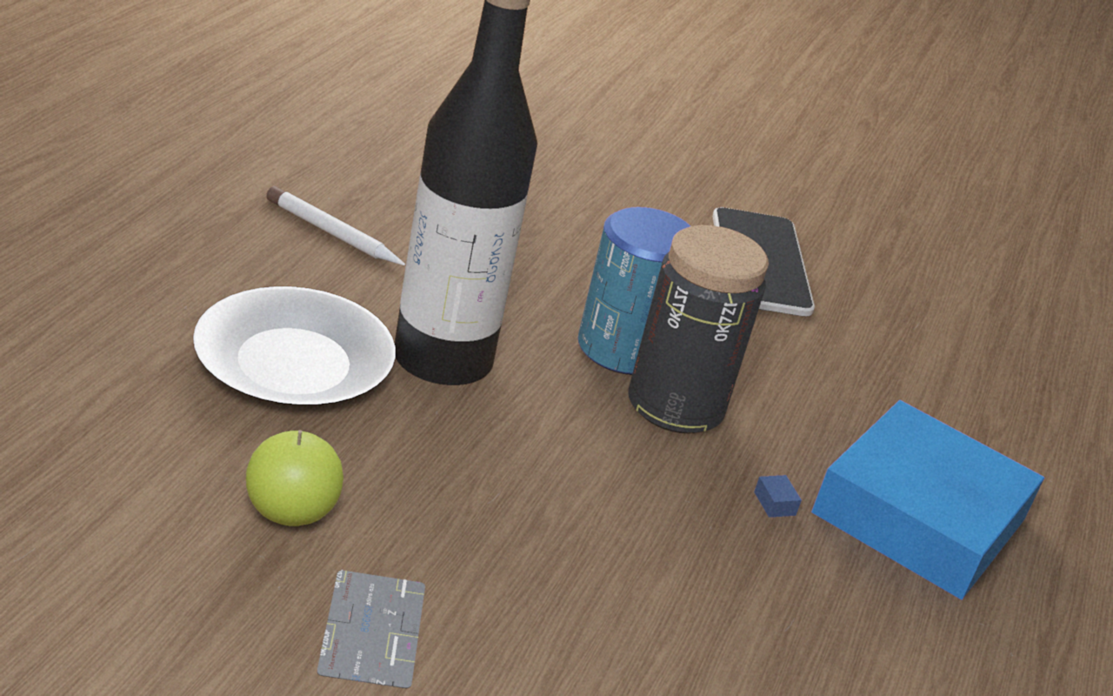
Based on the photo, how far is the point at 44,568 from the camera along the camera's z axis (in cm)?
87.3

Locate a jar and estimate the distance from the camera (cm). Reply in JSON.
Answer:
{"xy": [697, 328], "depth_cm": 103.9}

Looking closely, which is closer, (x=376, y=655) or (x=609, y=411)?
(x=376, y=655)

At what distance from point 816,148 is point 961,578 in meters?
0.656

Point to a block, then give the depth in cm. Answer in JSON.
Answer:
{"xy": [777, 496], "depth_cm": 103.5}

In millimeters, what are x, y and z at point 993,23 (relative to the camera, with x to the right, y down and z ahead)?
(574, -427, 1965)

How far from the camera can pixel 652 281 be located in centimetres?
109.4

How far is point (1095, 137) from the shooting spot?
170.9 cm

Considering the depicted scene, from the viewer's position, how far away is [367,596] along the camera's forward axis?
35.53 inches

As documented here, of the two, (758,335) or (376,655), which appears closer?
(376,655)

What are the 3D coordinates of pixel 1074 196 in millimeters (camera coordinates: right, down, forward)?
(543, -159, 1568)

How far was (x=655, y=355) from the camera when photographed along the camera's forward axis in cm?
106.9

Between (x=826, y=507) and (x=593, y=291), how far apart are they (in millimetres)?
239

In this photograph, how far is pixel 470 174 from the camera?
99.4 cm

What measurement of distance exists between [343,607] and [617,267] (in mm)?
343

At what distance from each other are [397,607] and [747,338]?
0.327 m

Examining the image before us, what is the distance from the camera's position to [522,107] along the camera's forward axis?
99.5 centimetres

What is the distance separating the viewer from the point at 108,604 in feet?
2.822

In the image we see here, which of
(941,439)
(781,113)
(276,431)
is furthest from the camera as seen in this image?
(781,113)
